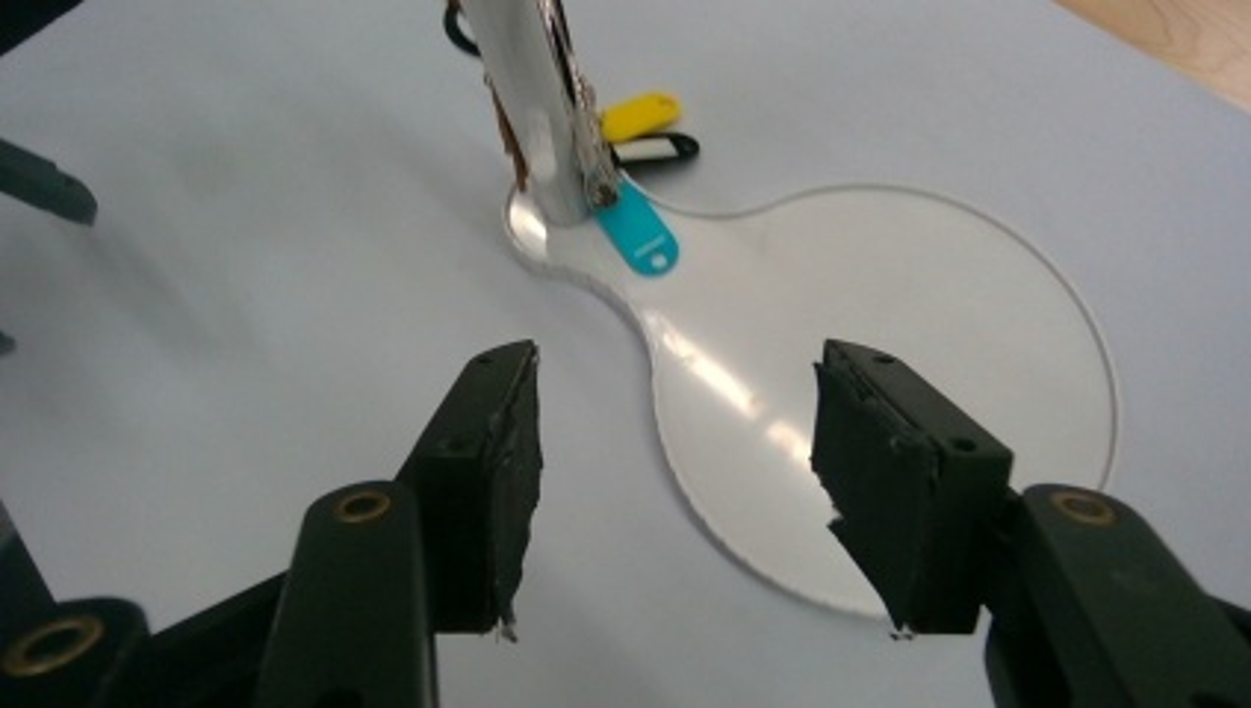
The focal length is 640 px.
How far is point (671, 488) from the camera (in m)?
0.249
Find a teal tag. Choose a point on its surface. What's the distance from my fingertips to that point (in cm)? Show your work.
Where the fingertips would meet: at (675, 391), depth ≈ 11.2 cm
Teal tag: at (644, 243), depth ≈ 27.0 cm
Forward = object depth - fingertip depth = 27.0 - 11.2 = 15.8 cm
Right of the fingertips ≈ 0.0 cm
Down from the fingertips ≈ -5.3 cm
Distance = sqrt(forward^2 + right^2 + down^2) = sqrt(15.8^2 + 0.0^2 + (-5.3)^2) = 16.7 cm
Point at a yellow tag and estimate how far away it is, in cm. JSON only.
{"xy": [632, 119], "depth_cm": 29.0}
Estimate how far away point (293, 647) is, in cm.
5.0
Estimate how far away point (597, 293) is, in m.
0.278
